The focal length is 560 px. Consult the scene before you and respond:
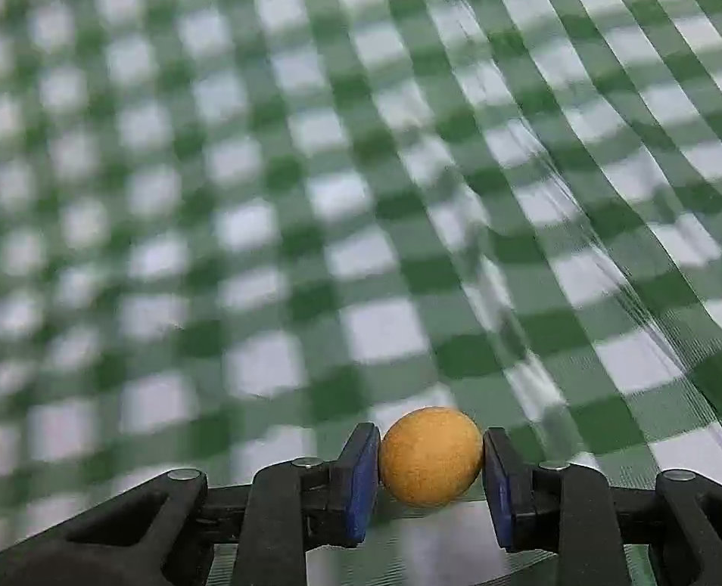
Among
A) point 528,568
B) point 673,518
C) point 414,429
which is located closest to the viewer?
point 673,518

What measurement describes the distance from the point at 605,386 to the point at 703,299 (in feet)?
0.218

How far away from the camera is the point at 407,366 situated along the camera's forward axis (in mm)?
243

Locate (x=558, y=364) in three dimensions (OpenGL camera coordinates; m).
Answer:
(0.081, -0.030, -0.222)

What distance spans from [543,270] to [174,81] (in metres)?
0.301

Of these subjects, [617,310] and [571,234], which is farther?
[571,234]

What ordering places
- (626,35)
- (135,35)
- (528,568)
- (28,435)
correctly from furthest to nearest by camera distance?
1. (135,35)
2. (626,35)
3. (28,435)
4. (528,568)

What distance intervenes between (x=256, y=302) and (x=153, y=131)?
181 mm

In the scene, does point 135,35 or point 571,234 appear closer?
point 571,234

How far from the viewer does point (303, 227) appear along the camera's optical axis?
0.336m

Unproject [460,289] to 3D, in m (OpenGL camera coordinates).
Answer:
(0.048, 0.002, -0.271)

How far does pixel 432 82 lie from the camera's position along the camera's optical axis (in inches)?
14.80

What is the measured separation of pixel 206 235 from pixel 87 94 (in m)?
0.169

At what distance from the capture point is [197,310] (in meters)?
0.304

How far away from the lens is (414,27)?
15.12 inches

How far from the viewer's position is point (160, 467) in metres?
0.232

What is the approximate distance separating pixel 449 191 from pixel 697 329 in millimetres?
163

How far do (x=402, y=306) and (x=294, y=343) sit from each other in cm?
5.4

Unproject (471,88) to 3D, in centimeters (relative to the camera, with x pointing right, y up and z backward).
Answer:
(7.3, 14.1, -36.8)

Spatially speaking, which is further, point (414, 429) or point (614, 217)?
point (614, 217)

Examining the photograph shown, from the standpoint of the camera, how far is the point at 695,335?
208 millimetres

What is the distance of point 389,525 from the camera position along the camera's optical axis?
0.594 feet

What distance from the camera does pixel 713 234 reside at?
24.5cm
